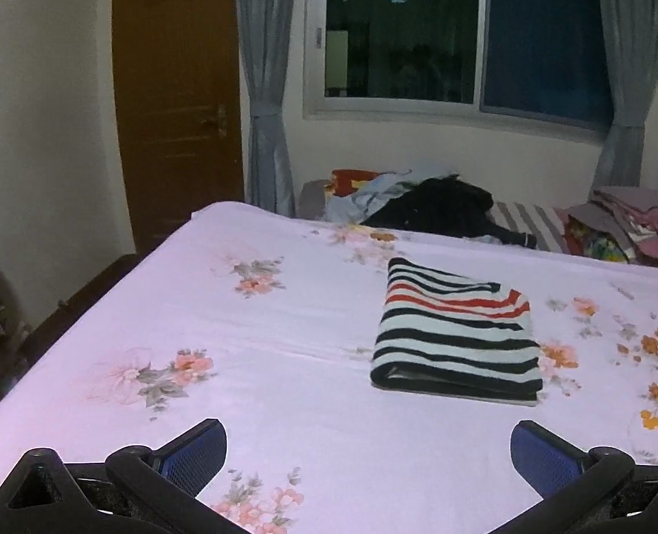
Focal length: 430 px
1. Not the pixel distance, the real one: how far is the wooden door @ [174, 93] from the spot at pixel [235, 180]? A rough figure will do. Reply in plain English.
Somewhere around 2 ft.
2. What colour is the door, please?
Brown
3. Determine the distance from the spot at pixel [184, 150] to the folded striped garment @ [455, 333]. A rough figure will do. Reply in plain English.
About 7 ft apart.
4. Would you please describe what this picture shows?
A folded striped garment lies on a floral-patterned sheet in front of two gripper fingers, with a window, curtains, a door and piles of fabric in the background.
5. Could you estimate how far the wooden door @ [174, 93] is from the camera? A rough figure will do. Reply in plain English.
It's 7 ft away.
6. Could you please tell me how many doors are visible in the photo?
One door
